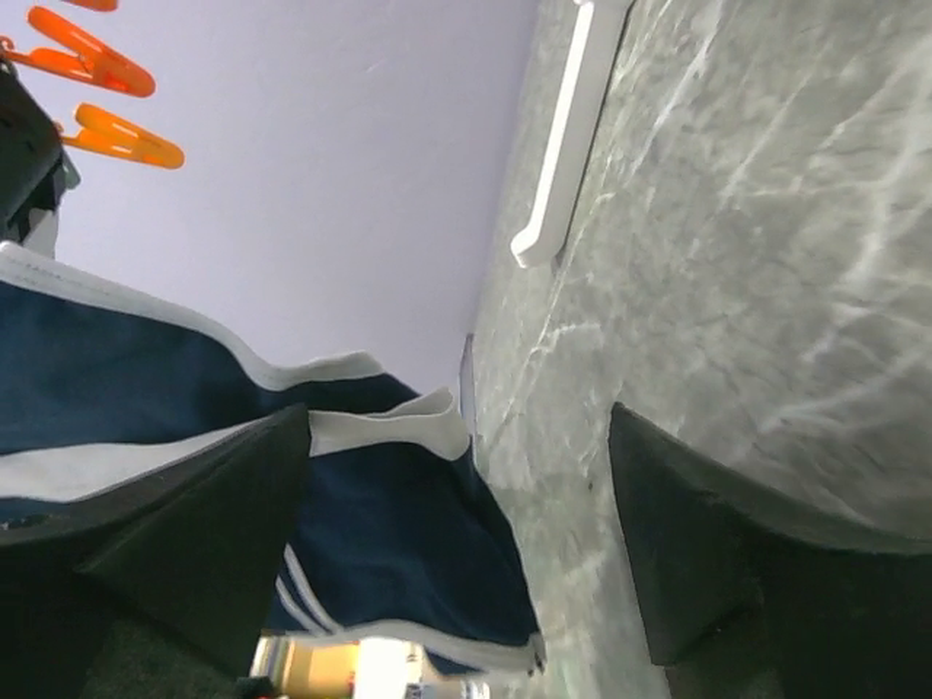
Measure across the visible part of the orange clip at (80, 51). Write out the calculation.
True size: about 2.5 cm
Opposite edges: (72, 79), (87, 32)
Size in pixels = sqrt((87 - 72)^2 + (79 - 32)^2) = 49 px
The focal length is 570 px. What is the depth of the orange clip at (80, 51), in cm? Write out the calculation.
Depth = focal length * true size / size in pixels = 570 * 2.5 / 49 = 29.1 cm
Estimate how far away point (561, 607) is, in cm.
29.9
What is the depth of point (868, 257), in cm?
12.4
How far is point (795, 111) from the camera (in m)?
0.155
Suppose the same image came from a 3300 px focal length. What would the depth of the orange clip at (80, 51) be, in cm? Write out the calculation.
Depth = focal length * true size / size in pixels = 3300 * 2.5 / 49 = 168.4 cm
